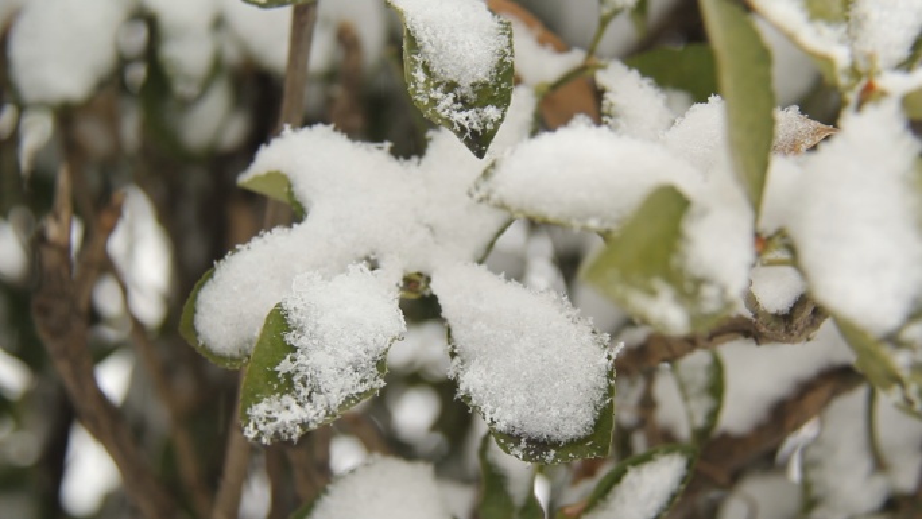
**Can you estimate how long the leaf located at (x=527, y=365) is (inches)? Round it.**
2 in

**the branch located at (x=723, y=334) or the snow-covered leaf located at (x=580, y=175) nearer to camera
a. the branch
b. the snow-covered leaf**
b. the snow-covered leaf

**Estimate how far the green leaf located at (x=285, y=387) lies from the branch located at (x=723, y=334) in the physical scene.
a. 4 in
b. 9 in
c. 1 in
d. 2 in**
a. 4 in

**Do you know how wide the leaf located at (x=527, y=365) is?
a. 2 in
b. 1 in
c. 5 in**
b. 1 in

